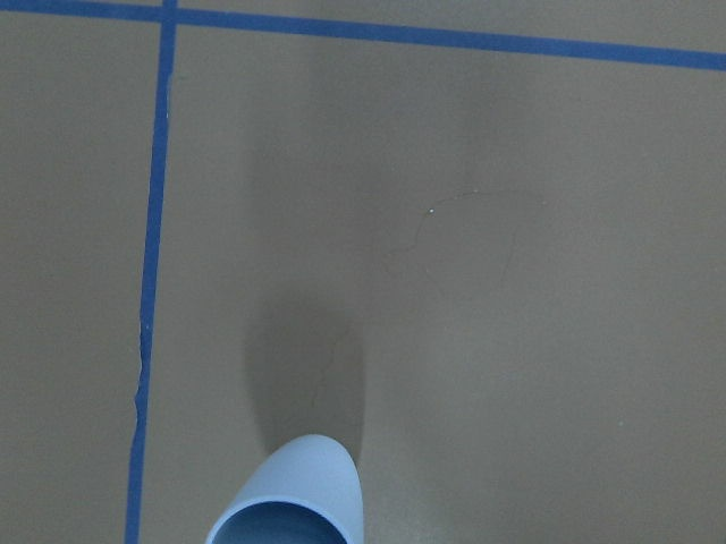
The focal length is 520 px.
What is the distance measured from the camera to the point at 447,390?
12.50 inches

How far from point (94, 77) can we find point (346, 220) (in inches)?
6.43

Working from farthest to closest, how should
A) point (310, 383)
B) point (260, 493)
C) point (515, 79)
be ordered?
1. point (310, 383)
2. point (515, 79)
3. point (260, 493)

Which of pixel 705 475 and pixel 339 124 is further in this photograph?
pixel 705 475

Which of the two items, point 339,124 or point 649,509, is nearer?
point 339,124

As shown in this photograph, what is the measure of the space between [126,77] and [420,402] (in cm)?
25.5

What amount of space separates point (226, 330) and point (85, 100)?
0.15 m

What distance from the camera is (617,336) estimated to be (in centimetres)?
31.2

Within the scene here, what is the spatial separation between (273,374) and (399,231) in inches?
4.52

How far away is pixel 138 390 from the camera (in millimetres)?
320

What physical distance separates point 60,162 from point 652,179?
34.0 cm

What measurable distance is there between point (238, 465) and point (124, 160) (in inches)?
7.71

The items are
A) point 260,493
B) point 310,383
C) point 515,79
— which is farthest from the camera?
point 310,383

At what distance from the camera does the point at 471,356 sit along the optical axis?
0.31 m

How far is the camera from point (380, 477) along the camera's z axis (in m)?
0.33

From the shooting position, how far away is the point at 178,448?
1.066 ft

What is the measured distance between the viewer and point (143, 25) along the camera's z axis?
0.29 meters

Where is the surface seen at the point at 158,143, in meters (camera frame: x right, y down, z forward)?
(-0.117, -0.073, 0.300)

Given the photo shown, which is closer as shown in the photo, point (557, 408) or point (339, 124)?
point (339, 124)

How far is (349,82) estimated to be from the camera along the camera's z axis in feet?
0.96

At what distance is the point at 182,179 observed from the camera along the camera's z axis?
11.90 inches

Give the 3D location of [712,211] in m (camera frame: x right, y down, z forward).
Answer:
(0.202, -0.034, 0.301)

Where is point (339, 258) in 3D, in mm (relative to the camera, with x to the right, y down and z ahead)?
(-14, -7, 307)
